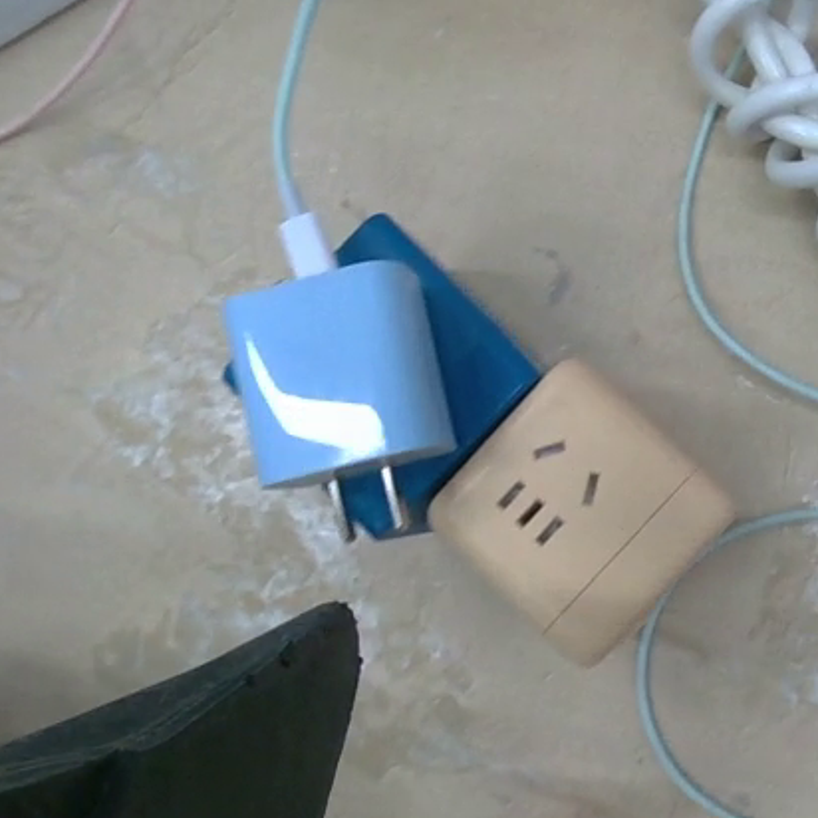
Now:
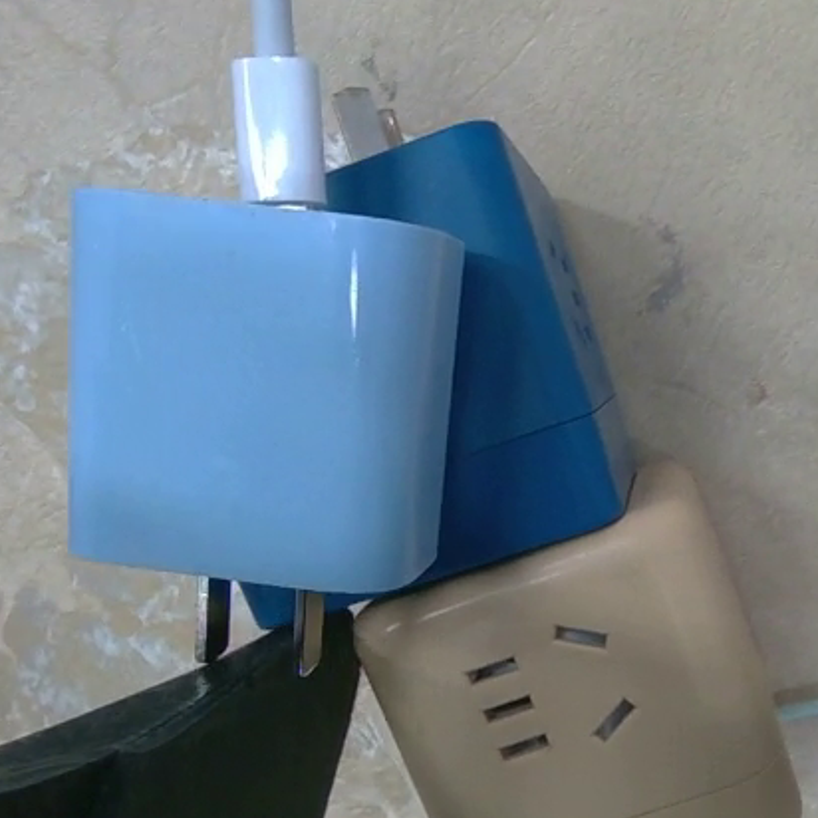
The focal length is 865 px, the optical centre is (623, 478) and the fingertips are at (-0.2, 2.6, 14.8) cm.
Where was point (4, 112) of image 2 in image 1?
[130, 292]
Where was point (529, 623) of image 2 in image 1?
[519, 457]
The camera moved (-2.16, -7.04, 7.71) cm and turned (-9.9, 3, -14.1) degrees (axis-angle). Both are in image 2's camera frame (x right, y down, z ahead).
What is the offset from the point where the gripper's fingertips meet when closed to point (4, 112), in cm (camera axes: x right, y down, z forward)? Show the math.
In image 1: (130, 292)
Lens distortion: small
Corrected for the turn = (130, 292) rotated by (9.9, -3, 14.1) degrees = (118, -15)
Parallax in y = -15 - 112 = -127 px
Pixels from centre = -15 - 478 = -493 px
Depth = (focal length * move down - pixels from centre * move ahead) / parallax = (865 * (-7.04) - (-493) * 7.71) / (-127) = (-6089.6 - (-3801.03)) / (-127) = -2288.57 / (-127) = 18.0 cm
Right of the camera: about -13.1 cm
Down from the camera: about -7.7 cm
From the fingertips = (right, down, depth) - fingertips = (-13.1, -7.7, 18.0) - (-0.2, 2.6, 14.8) = (-12.9, -10.3, 3.2) cm
Would the fingertips close on that exact spot? no
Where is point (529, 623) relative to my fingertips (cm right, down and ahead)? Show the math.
In image 1: (519, 457)
Lens distortion: small
Corrected for the turn = (519, 457) rotated by (9.9, -3, 14.1) degrees = (497, 275)
Parallax in y = 275 - 623 = -348 px
Pixels from centre = 275 - 478 = -203 px
Depth = (focal length * move down - pixels from centre * move ahead) / parallax = (865 * (-7.04) - (-203) * 7.71) / (-348) = (-6089.6 - (-1565.13)) / (-348) = -4524.47 / (-348) = 13.0 cm
Right of the camera = (x - centre x) * depth / focal length = (529 - 623) * 13.0 / 865 = -1.4 cm
Down from the camera = (y - centre y) * depth / focal length = (623 - 478) * 13.0 / 865 = 2.2 cm
From the fingertips = (right, down, depth) - fingertips = (-1.4, 2.2, 13.0) - (-0.2, 2.6, 14.8) = (-1.2, -0.4, -1.8) cm
Would the fingertips close on that exact spot? maybe
